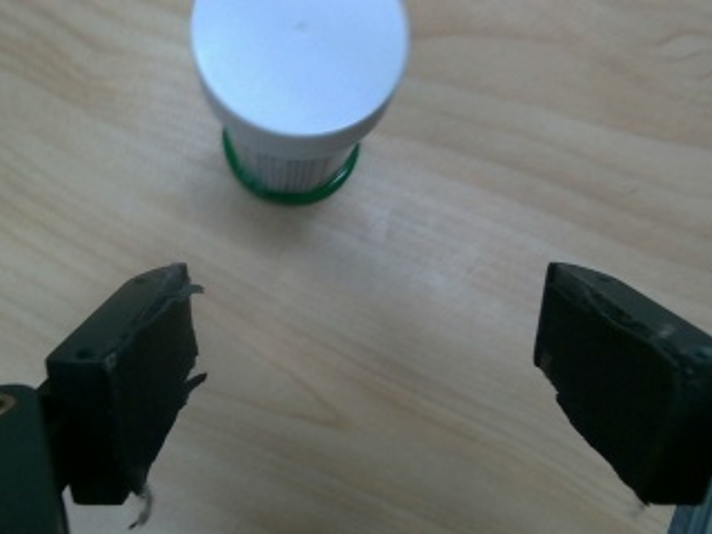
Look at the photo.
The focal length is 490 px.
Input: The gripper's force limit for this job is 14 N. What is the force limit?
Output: The gripper's force limit is 14 N.
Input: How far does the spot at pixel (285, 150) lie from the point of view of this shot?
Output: 9.0 cm
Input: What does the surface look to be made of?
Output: It seems to be made of light wood or a wood-look laminate.
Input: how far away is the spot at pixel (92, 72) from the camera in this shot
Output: 13.3 cm
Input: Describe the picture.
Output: A container with a white lid and a green ring at its base stands on a light wood-grain surface, with two worn black gripper fingers reaching in from the left and right.
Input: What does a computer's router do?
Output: A router passes data between networks, such as a home network and the internet.
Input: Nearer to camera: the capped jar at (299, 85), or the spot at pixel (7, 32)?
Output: the capped jar at (299, 85)
